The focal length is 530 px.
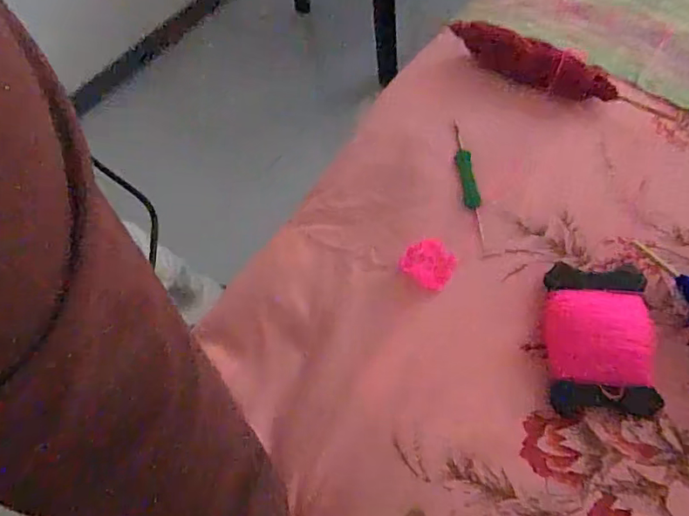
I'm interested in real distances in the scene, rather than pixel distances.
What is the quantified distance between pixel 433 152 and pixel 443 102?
0.210 feet

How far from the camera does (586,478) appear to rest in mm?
403

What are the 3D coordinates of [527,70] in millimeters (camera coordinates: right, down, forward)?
(196, -202, 573)

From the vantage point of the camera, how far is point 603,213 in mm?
501

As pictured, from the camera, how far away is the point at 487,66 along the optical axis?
586 millimetres

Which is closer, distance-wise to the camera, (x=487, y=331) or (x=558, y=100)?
(x=487, y=331)

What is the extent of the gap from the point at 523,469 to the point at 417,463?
8.2 centimetres

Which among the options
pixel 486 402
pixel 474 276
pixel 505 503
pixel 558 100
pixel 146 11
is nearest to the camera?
pixel 505 503

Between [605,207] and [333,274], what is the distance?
0.877 ft

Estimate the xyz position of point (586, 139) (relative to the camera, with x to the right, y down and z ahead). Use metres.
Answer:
(0.242, -0.118, 0.533)

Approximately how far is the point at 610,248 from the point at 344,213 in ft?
0.86

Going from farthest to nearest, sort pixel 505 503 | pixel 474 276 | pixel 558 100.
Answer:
1. pixel 558 100
2. pixel 474 276
3. pixel 505 503

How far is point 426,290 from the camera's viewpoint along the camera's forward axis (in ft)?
1.61

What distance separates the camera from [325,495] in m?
0.43

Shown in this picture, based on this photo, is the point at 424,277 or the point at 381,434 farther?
the point at 424,277

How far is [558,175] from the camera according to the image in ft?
1.70

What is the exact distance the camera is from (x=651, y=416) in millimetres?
420

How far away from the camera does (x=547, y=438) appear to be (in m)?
0.42

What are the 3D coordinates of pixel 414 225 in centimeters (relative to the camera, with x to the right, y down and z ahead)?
(7.0, -3.3, 53.5)

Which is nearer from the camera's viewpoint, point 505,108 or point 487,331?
point 487,331

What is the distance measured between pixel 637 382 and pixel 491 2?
490mm

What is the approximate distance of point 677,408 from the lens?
1.376 ft

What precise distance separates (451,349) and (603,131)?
0.27 m
